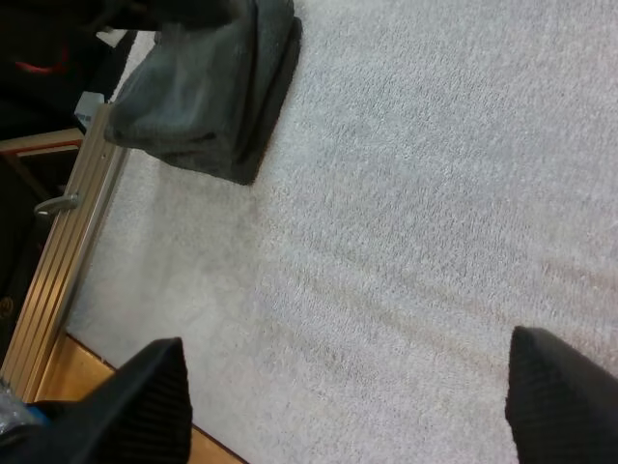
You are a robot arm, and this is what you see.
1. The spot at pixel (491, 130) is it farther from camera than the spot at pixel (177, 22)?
no
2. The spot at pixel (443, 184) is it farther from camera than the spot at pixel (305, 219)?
no
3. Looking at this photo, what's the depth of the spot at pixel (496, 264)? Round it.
It's about 15 inches away.
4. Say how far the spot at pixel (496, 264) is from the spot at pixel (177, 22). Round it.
Close to 13 inches.
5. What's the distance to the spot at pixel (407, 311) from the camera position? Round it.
Looks like 16 inches.
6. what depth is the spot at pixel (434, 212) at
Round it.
About 17 inches from the camera.
